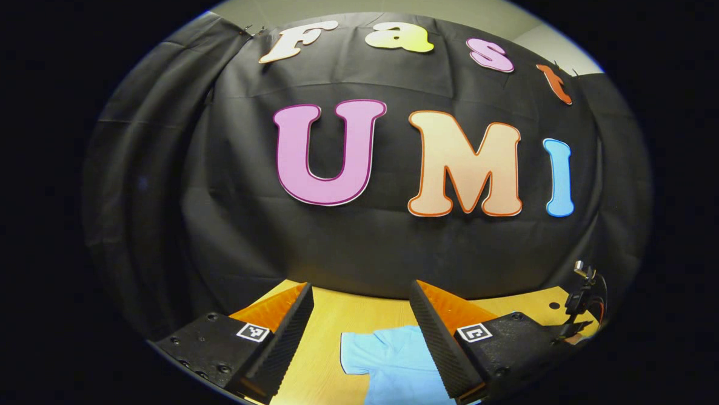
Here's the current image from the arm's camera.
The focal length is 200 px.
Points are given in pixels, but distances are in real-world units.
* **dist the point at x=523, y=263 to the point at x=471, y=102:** 56.7 centimeters.
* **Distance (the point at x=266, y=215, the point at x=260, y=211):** 2.5 centimeters.
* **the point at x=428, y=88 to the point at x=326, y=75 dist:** 30.6 centimeters.
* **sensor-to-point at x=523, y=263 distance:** 40.5 centimeters.
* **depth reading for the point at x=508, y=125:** 38.7 centimeters.
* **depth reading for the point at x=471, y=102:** 41.2 centimeters.
